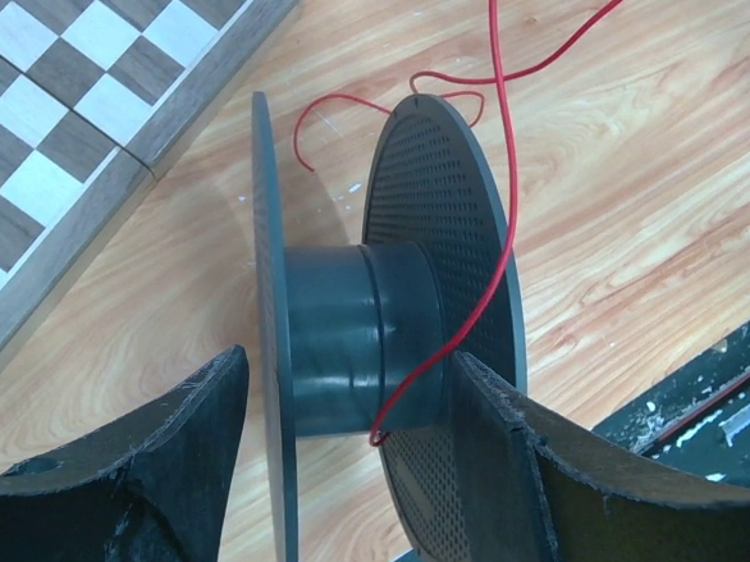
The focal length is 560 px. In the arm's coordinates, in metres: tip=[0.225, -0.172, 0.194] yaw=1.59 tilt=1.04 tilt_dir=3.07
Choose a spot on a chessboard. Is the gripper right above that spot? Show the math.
Chessboard: pixel (4, 100)
Going straight down, the gripper lands at: (327, 364)
Error right in the picture ≈ -0.161 m
Error up in the picture ≈ 0.137 m
Picture right, in the arm's axes = (cos(yaw), sin(yaw)) = (cos(1.59), sin(1.59)) = (-0.019, 1.000)
Picture up, in the arm's axes = (-sin(yaw), cos(yaw)) = (-1.000, -0.019)
Move = error right × picture right + error up × picture up = -0.161 × (-0.019, 1.000) + 0.137 × (-1.000, -0.019) = (-0.134, -0.164) m
Target = tip + move = (0.225, -0.172) + (-0.134, -0.164) = (0.091, -0.336) m
Length of the move = √((-0.134)² + (-0.164)²) = 0.212 m
Lined up (within 0.02 m)? 0.212 ≥ 0.02, so no
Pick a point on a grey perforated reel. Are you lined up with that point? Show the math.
Grey perforated reel: pixel (366, 304)
Going straight down, the gripper lands at: (327, 364)
Error right in the picture ≈ 0.014 m
Error up in the picture ≈ 0.022 m
Picture right, in the arm's axes = (cos(yaw), sin(yaw)) = (cos(1.59), sin(1.59)) = (-0.019, 1.000)
Picture up, in the arm's axes = (-sin(yaw), cos(yaw)) = (-1.000, -0.019)
Move = error right × picture right + error up × picture up = 0.014 × (-0.019, 1.000) + 0.022 × (-1.000, -0.019) = (-0.022, 0.014) m
Target = tip + move = (0.225, -0.172) + (-0.022, 0.014) = (0.203, -0.158) m
Length of the move = √((-0.022)² + 0.014²) = 0.026 m
Lined up (within 0.02 m)? 0.026 ≥ 0.02, so no
